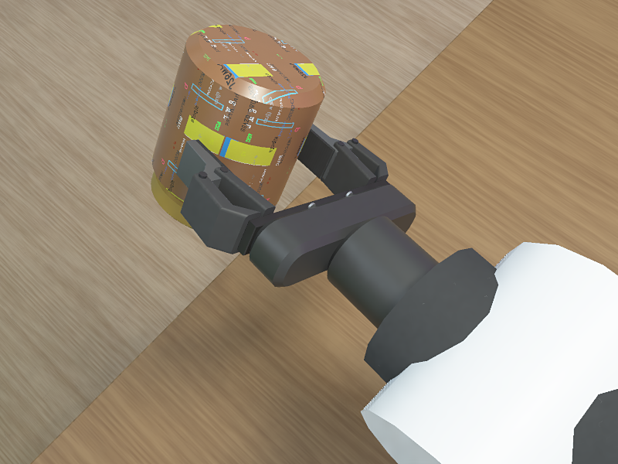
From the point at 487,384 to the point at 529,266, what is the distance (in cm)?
6.8

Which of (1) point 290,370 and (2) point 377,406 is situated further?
(1) point 290,370

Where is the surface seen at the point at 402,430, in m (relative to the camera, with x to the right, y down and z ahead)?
(0.041, 0.086, 0.307)

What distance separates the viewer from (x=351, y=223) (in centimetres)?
38.8

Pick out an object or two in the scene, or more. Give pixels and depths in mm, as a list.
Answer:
- jar [237, 110]: 389 mm

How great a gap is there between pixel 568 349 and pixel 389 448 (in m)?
0.114

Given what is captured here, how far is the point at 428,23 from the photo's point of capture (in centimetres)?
168.5

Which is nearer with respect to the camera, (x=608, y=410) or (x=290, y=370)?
(x=608, y=410)

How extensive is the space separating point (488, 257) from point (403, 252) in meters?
0.287

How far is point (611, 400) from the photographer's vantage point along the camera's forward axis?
0.300 metres

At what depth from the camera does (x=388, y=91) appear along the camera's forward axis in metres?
1.609

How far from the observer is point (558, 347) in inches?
12.15

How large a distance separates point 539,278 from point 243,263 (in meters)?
0.361

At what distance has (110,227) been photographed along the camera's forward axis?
1511mm

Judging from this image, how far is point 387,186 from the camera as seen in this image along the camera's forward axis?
0.434 m

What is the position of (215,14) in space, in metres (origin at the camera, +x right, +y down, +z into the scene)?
(-0.233, -0.540, 1.749)

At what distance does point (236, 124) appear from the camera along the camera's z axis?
1.292ft

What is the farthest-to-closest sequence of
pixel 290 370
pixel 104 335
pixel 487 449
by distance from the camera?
pixel 104 335 > pixel 290 370 > pixel 487 449
